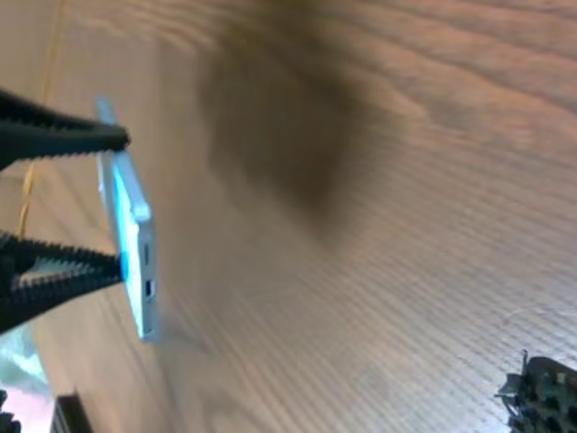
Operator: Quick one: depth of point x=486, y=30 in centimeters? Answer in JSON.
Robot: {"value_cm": 20.3}
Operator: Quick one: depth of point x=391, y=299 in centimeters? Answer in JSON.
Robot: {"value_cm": 22.6}
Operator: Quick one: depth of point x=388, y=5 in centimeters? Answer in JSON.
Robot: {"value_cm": 24.2}
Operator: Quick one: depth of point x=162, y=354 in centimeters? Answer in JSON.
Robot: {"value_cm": 38.8}
